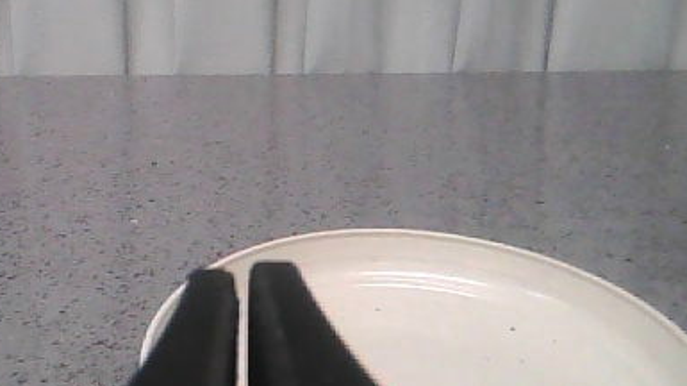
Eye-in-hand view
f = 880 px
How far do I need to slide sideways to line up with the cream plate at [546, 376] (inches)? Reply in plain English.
The horizontal offset in the image from the tool tip to the cream plate at [546, 376] is 4.6 inches right.

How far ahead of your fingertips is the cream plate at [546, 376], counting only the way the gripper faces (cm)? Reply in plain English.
Along where the gripper points, the separation between its tips and the cream plate at [546, 376] is 16.4 centimetres.

